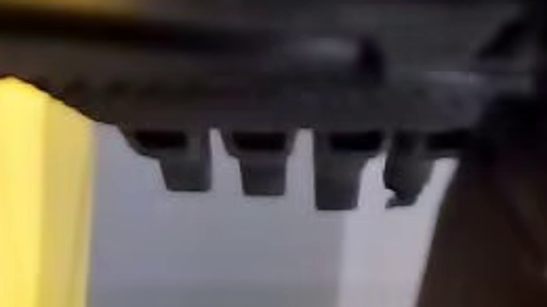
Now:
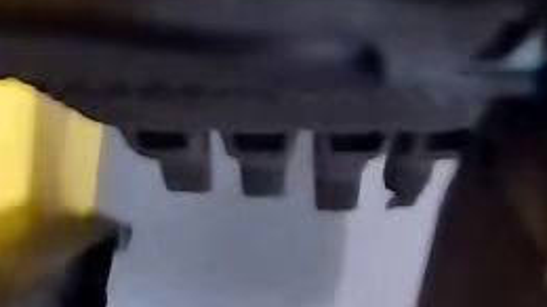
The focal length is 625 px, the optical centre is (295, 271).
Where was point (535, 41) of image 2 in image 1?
on the gripper
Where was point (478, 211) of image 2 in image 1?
on the gripper
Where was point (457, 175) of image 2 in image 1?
on the gripper
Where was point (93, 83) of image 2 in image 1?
on the gripper
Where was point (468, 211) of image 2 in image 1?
on the gripper
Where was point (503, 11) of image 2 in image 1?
on the gripper
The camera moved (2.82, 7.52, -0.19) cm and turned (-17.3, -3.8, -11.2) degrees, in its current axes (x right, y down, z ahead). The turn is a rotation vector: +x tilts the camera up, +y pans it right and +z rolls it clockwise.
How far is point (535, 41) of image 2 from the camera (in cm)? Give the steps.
Match in image 1: it moves with the camera, so can't triangulate
Depth ≈ 5.2 cm
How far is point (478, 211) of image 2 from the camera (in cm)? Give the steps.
Match in image 1: it moves with the camera, so can't triangulate
Depth ≈ 5.6 cm
